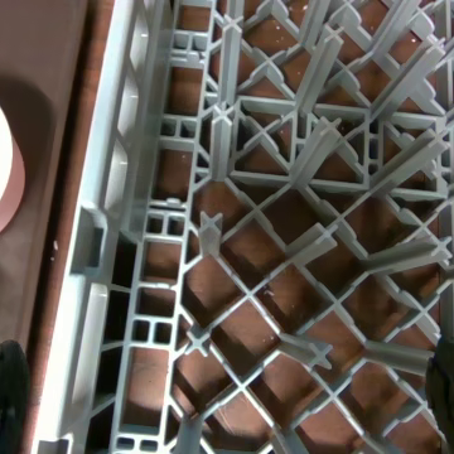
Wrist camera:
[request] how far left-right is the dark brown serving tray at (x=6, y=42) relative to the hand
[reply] Something like 0.161 meters left.
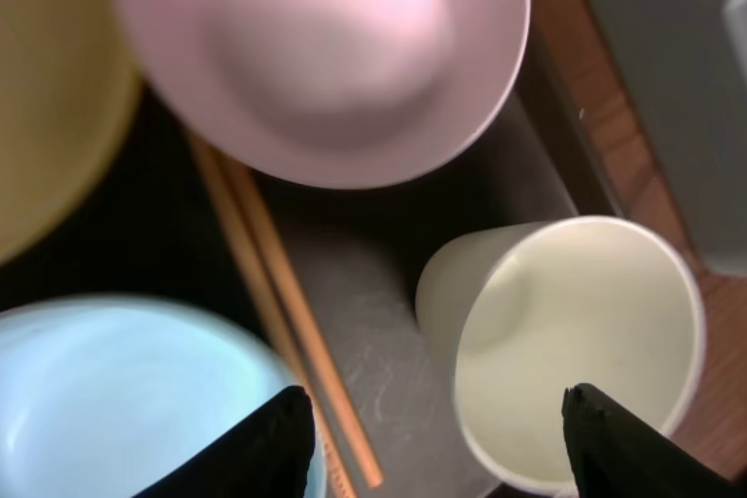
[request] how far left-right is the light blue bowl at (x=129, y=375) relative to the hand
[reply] Something like 0.110 meters left.
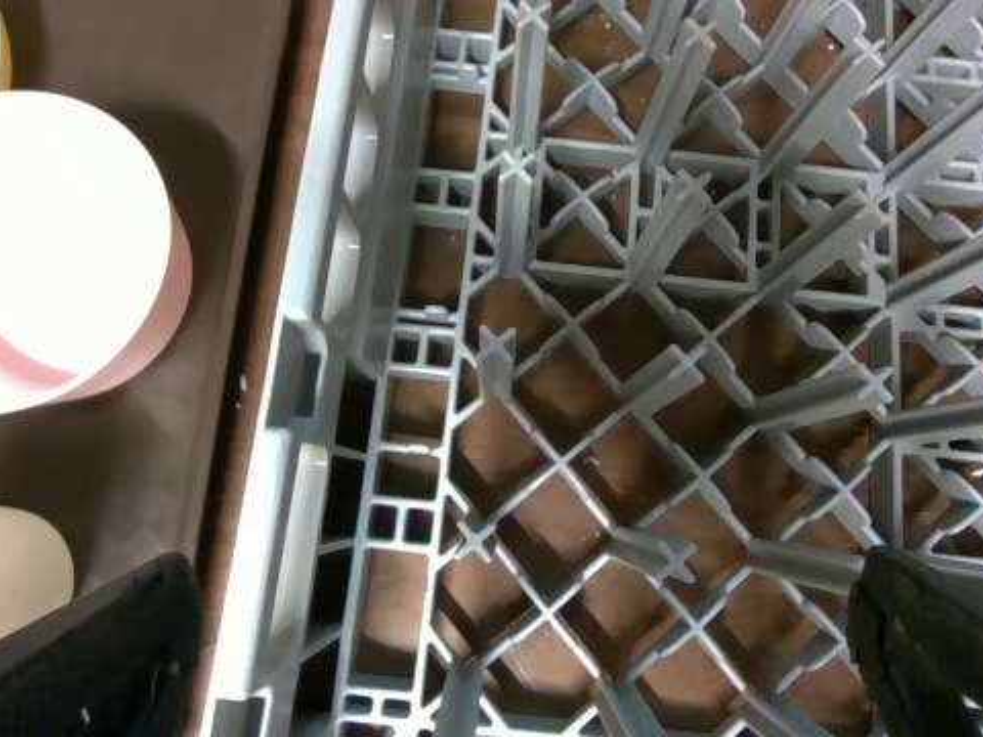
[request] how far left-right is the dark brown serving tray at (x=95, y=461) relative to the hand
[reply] Something like 0.167 meters left.
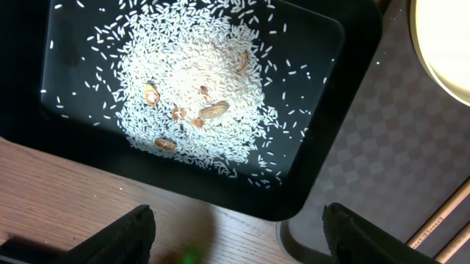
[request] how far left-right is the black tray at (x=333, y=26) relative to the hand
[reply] Something like 0.082 meters right.
